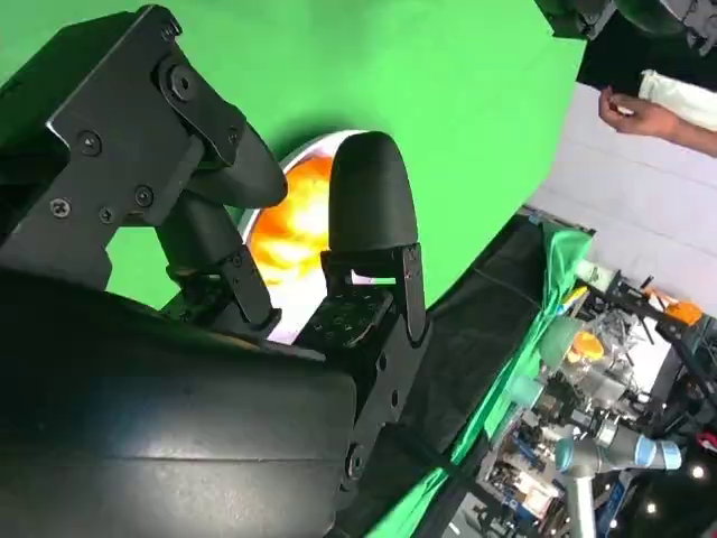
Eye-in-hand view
**Which lies at the greater depth: pixel (152, 259) or pixel (474, 457)?**
pixel (474, 457)

**Ranking pixel (390, 442) and pixel (189, 28) by distance from the camera, which comes out farther?**
pixel (390, 442)

**Can you see whether pixel (378, 488) or pixel (150, 284) is farther from the camera?**
pixel (378, 488)

